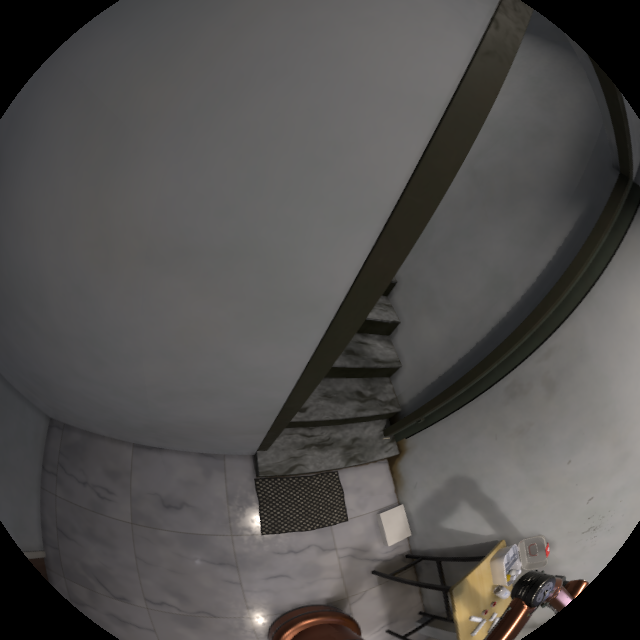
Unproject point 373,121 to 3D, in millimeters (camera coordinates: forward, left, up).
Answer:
(167, -55, 204)

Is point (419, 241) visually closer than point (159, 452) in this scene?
No

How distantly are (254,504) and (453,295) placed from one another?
1.705m

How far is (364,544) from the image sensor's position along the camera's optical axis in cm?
95.0

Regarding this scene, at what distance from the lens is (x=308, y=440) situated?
1.259m

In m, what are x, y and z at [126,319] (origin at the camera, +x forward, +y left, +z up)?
(0.291, 0.332, 0.001)

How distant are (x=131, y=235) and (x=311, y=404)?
4.067 ft

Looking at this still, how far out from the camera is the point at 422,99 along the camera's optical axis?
14.4 cm

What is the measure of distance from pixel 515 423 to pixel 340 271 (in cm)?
109.7

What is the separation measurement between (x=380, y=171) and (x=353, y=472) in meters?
1.673

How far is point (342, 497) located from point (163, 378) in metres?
1.363

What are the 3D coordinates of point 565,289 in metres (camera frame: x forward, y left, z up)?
(0.502, -0.948, 0.118)

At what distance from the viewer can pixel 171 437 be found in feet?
2.664

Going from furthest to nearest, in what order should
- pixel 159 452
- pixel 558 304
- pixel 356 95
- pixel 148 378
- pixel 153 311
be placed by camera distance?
1. pixel 159 452
2. pixel 558 304
3. pixel 148 378
4. pixel 153 311
5. pixel 356 95

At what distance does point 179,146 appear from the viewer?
0.149 m

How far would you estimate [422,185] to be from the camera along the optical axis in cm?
22.4

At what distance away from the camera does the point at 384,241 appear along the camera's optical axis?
28.1 centimetres

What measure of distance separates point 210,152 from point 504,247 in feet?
4.168

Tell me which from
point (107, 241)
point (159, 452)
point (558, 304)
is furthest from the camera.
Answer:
point (159, 452)

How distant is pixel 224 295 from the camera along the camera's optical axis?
305 mm

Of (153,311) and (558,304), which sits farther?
(558,304)

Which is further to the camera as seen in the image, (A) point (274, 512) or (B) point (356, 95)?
(A) point (274, 512)

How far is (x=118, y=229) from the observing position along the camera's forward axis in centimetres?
18.8
